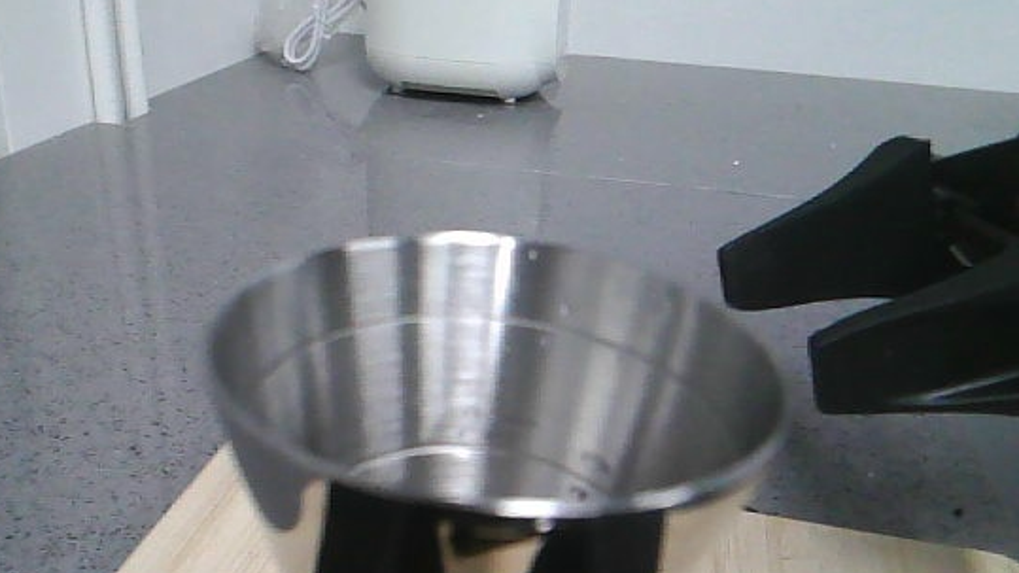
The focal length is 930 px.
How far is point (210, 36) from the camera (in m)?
0.992
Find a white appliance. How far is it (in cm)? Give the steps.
Position in the image: (466, 8)
Edge pixels: (367, 17), (566, 17)
Apparent span = 566 - 367 = 199 px
Actual span: about 20.4 cm
Depth = focal length * actual span / apparent span = 930 * 20.4 / 199 = 95.3 cm
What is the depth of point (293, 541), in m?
0.069
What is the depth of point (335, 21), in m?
1.111
